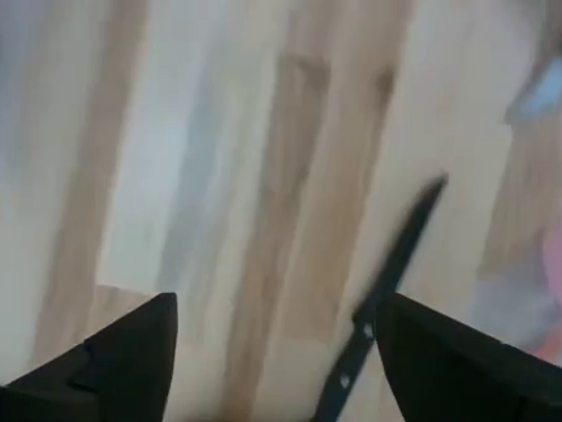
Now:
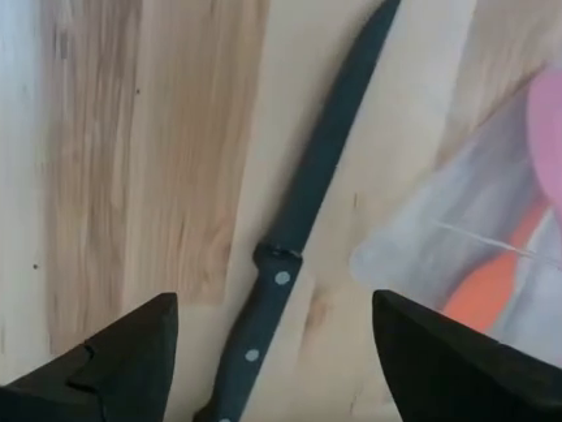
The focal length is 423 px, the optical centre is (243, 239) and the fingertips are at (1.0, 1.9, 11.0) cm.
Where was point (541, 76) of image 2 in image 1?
[552, 231]
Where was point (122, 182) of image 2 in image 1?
[284, 265]
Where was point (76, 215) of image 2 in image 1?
[258, 279]
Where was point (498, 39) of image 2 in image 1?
[518, 206]
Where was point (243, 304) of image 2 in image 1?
[344, 348]
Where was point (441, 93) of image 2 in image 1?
[480, 232]
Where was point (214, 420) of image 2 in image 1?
out of view
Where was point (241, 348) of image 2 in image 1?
[338, 376]
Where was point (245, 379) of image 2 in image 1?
[338, 400]
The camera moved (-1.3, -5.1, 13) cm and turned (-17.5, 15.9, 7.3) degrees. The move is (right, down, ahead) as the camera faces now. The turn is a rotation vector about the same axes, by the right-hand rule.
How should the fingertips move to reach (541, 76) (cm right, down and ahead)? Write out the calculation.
Match in image 1: (552, 231)
Lens distortion: small
With the camera's turn undone = (552, 231) rotated by (17.5, -15.9, -7.3) degrees = (401, 77)
Disparity in x = 401 - 541 = -140 px
Pixels from centre = 401 - 243 = 158 px
Depth = (focal length × move right - pixels from centre × move ahead) / disparity = (423 × (-1.3) - 158 × 13) / (-140) = (-549.9 - 2054) / (-140) = -2603.9 / (-140) = 18.6 cm
Right of the camera ≈ 13.3 cm
Down from the camera ≈ -7.3 cm
From the fingertips = (right, down, depth) - fingertips = (13.3, -7.3, 18.6) - (1.0, 1.9, 11.0) = (12.3, -9.2, 7.6) cm
If I closed now, would that point be between the fingertips? no
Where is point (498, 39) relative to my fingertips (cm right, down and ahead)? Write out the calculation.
Match in image 1: (518, 206)
Lens distortion: small
With the camera's turn undone = (518, 206) rotated by (17.5, -15.9, -7.3) degrees = (374, 54)
Disparity in x = 374 - 498 = -124 px
Pixels from centre = 374 - 243 = 131 px
Depth = (focal length × move right - pixels from centre × move ahead) / disparity = (423 × (-1.3) - 131 × 13) / (-124) = (-549.9 - 1703) / (-124) = -2252.9 / (-124) = 18.2 cm
Right of the camera ≈ 11.2 cm
Down from the camera ≈ -8.6 cm
From the fingertips = (right, down, depth) - fingertips = (11.2, -8.6, 18.2) - (1.0, 1.9, 11.0) = (10.2, -10.5, 7.2) cm
If I closed now, would that point be between the fingertips? no
